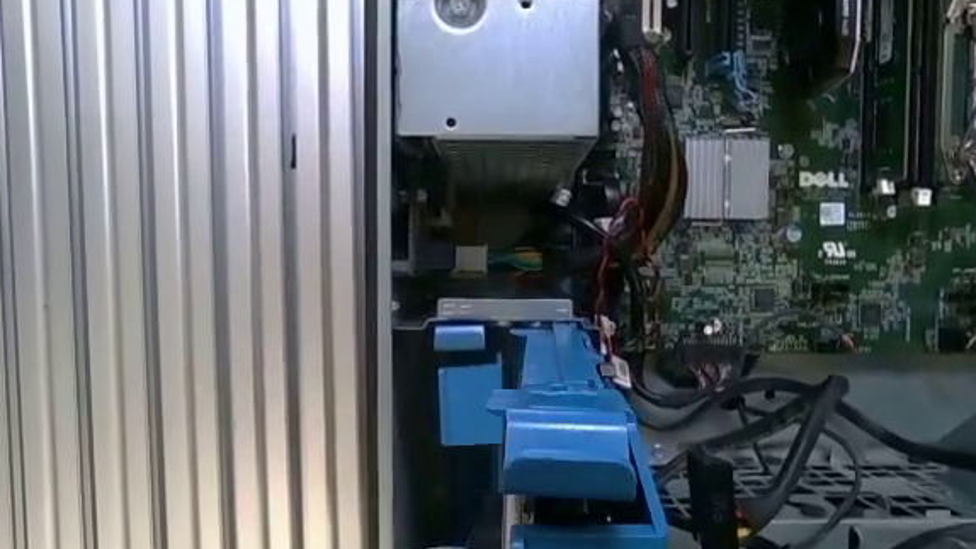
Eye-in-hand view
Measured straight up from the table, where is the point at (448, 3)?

16.7 cm

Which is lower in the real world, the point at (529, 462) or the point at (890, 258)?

The point at (890, 258)

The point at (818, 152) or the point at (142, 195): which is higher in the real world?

The point at (818, 152)

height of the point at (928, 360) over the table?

1.7 cm

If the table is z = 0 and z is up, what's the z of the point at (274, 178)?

0.0 cm

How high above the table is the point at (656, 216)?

8.7 cm

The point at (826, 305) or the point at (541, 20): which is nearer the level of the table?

The point at (826, 305)

